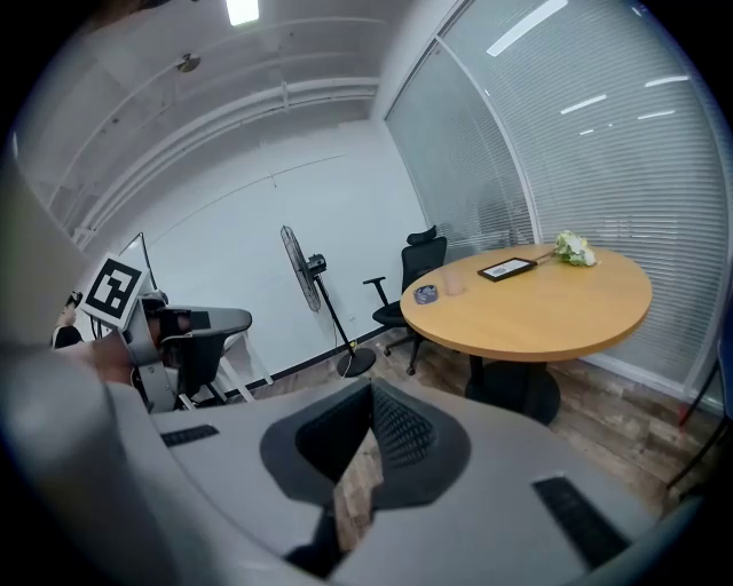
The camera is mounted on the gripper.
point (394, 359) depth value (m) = 1.503
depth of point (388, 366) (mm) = 1445
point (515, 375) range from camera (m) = 0.793
